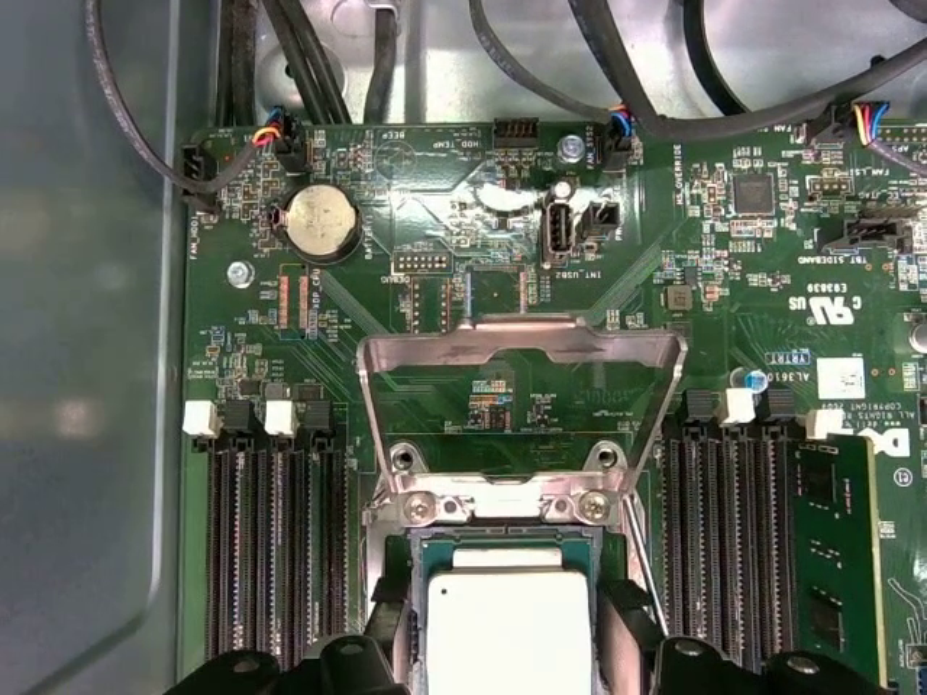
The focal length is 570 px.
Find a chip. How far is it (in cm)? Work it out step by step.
Pixel: (755, 194)
Edge pixels: (733, 194), (772, 194)
Span in pixels = 772 - 733 = 39 px
True span: about 1.1 cm
Depth = focal length * true span / span in pixels = 570 * 1.1 / 39 = 16.1 cm
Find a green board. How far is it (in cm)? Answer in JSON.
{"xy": [764, 303], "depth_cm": 16.1}
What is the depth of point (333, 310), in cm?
16.2
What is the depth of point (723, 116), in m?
0.158
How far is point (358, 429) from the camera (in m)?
0.159
